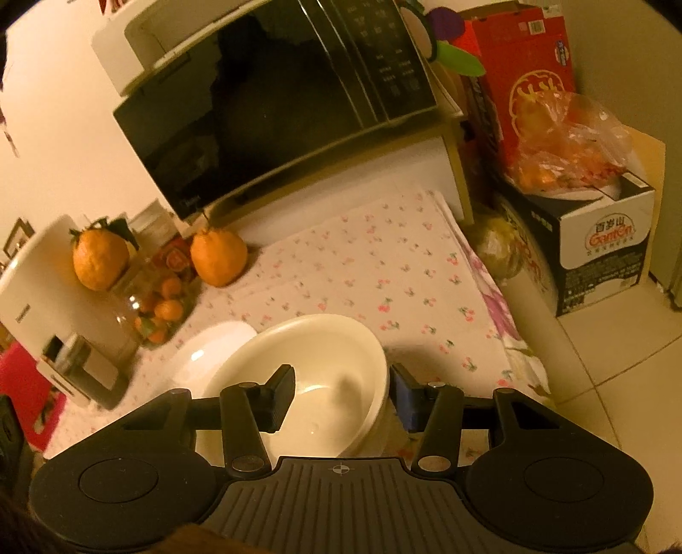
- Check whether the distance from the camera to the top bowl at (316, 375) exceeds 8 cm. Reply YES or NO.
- YES
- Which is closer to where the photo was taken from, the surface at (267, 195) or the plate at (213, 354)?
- The plate at (213, 354) sits closer.
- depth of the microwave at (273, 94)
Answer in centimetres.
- The microwave at (273, 94) sits about 35.5 cm away.
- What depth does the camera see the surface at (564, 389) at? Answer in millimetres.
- Its depth is about 436 mm.
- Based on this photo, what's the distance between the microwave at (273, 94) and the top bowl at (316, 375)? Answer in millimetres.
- Around 365 mm, point to point.
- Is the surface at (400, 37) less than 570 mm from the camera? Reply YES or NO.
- YES
